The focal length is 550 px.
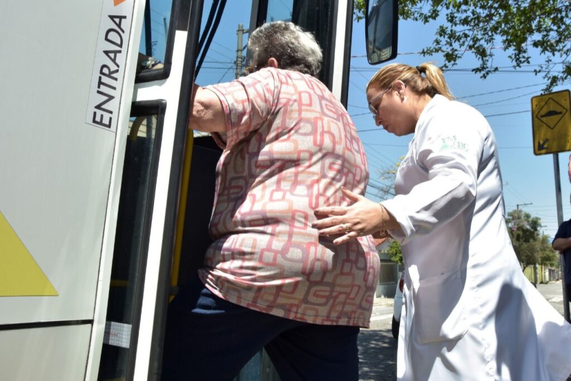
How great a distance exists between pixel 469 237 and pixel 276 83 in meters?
0.79

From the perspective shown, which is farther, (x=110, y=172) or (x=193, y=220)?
(x=193, y=220)

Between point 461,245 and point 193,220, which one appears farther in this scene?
point 193,220

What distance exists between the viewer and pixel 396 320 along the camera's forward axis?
7773mm

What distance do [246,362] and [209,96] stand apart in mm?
822

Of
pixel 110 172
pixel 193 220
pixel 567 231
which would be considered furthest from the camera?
pixel 567 231

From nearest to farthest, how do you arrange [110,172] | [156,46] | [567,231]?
[110,172]
[156,46]
[567,231]

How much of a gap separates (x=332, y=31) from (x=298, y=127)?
107cm

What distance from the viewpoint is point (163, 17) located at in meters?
1.71

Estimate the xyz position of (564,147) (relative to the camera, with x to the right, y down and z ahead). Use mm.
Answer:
(2581, -395, 5062)

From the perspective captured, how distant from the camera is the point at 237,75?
231 cm

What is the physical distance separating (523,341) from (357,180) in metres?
0.74

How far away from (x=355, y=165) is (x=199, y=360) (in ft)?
2.56

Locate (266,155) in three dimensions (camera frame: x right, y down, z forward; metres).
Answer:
(-0.06, -0.11, 1.66)

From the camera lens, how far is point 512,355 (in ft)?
5.65

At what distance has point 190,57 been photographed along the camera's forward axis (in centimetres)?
155

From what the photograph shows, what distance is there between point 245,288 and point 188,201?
0.65 meters

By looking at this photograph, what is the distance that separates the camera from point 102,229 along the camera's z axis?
1.41m

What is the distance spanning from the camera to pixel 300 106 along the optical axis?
1.72m

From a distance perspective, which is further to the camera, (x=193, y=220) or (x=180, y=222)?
(x=193, y=220)

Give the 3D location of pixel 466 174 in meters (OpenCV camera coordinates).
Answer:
(0.55, -0.05, 1.65)

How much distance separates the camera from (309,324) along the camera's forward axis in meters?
1.76

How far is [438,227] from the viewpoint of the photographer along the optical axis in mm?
1656
